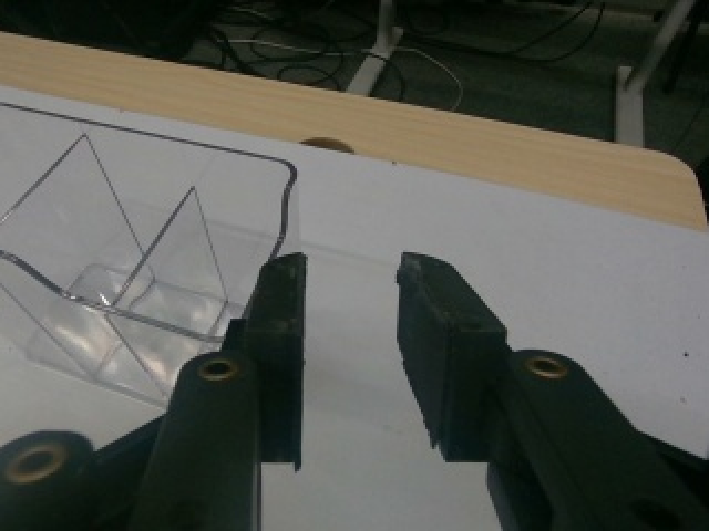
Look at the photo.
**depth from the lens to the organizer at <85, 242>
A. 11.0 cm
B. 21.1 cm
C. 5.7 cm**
B. 21.1 cm

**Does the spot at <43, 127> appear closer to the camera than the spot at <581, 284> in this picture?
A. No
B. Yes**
B. Yes

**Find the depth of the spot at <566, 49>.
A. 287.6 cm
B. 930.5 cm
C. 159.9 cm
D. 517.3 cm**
C. 159.9 cm

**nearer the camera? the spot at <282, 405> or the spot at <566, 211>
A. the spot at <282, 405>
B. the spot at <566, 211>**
A. the spot at <282, 405>

